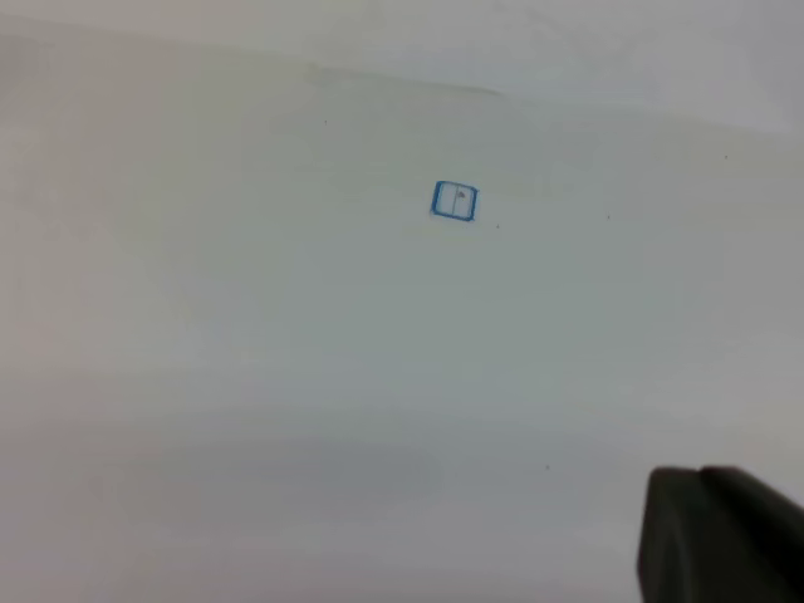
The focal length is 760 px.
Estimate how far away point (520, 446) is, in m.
0.339
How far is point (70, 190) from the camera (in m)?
0.401
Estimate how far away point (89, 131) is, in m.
0.442
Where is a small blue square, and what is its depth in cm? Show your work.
Location: (454, 200)
Endpoints: (433, 196), (475, 205)
Span in the image = sqrt((475 - 433)**2 + (205 - 196)**2) = 43 px
Actual span ~ 2.6 cm
Depth = focal length * actual span / span in the image = 760 * 2.6 / 43 = 46.0 cm
